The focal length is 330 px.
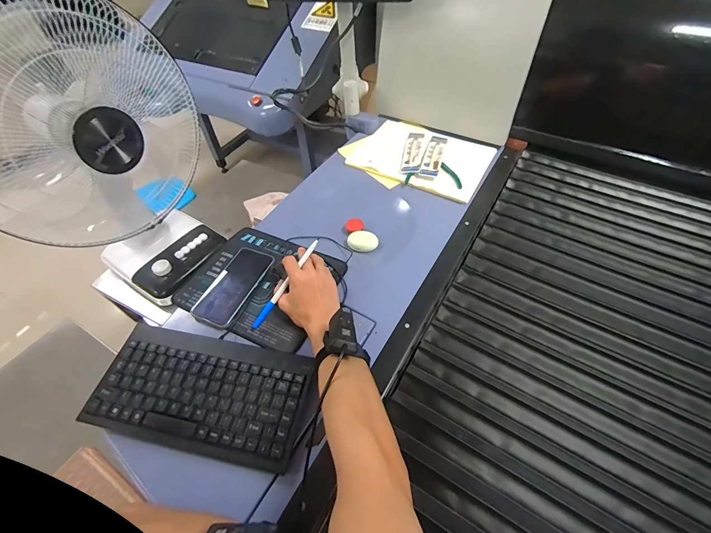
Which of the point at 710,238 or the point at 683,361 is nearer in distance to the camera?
the point at 683,361

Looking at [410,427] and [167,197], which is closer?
[410,427]

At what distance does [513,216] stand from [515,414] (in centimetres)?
41.0

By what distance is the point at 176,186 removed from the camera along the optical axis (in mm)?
846

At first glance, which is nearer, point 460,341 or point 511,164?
point 460,341

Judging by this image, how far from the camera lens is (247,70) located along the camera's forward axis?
4.864 ft

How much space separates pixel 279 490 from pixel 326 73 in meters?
1.418

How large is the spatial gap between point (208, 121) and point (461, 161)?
5.856ft

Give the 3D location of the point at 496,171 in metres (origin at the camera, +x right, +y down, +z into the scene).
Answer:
(0.337, -0.227, 0.787)

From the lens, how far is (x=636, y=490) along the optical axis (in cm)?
39.6

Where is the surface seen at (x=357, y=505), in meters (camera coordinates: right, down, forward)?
(0.001, 0.181, 0.249)

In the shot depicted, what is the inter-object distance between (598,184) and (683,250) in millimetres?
217

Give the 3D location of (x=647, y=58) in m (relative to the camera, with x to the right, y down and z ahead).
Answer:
(0.935, -0.667, 1.057)

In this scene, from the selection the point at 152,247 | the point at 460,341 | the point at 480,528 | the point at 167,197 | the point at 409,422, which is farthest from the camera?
the point at 152,247

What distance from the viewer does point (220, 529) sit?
0.311 metres

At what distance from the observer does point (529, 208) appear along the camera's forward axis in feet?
2.324

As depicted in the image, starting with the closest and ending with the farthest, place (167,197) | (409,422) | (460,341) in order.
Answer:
(409,422) → (460,341) → (167,197)

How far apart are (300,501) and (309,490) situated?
0.60 inches

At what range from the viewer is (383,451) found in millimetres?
285

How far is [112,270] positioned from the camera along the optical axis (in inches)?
38.06

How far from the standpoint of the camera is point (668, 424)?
1.398 ft

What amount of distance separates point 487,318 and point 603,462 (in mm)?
229

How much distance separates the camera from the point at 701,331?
51.1 centimetres
